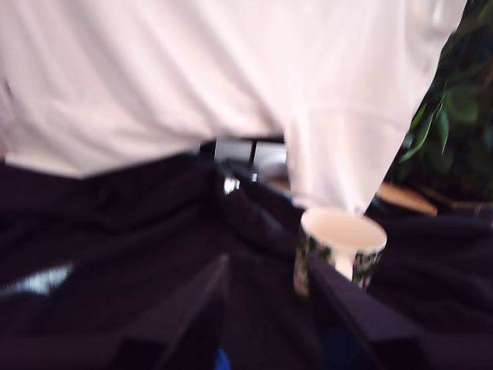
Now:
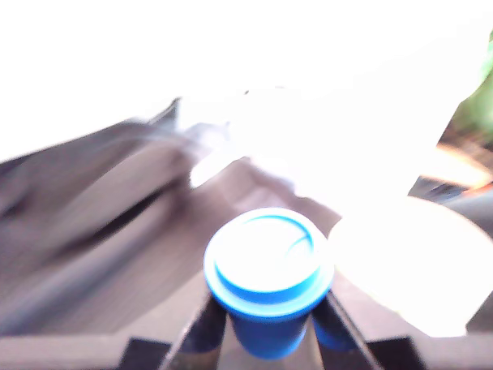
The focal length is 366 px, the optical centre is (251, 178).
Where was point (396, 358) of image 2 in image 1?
on the gripper
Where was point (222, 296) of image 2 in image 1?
moved
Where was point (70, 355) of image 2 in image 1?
on the gripper
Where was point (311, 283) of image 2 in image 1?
moved
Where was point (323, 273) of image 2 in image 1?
moved
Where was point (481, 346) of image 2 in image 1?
on the gripper
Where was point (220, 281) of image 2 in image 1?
moved
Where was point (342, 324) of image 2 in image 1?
on the gripper
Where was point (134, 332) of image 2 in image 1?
on the gripper
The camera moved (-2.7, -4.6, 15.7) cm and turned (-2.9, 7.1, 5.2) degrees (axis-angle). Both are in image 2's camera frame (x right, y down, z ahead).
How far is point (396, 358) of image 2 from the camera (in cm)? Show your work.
In image 1: it moves with the camera, so can't triangulate
Depth by eye ≈ 6.2 cm
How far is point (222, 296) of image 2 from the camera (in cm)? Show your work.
In image 1: it moved, so can't triangulate
Depth by eye ≈ 9.0 cm
